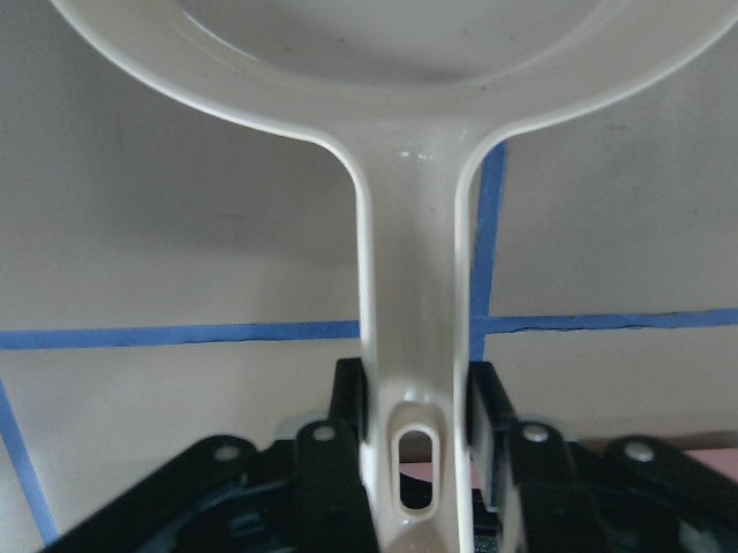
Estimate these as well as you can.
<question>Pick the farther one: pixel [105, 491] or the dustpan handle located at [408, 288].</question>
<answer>pixel [105, 491]</answer>
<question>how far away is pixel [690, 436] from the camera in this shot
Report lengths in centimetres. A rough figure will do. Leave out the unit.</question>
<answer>29</answer>
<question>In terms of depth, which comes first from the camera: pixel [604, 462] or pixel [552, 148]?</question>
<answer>pixel [604, 462]</answer>
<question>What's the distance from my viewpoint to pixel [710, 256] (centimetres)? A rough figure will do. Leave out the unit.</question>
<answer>25</answer>
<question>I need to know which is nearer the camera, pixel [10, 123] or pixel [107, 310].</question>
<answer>pixel [10, 123]</answer>
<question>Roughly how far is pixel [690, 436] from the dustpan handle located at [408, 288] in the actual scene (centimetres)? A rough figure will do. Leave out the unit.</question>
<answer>22</answer>
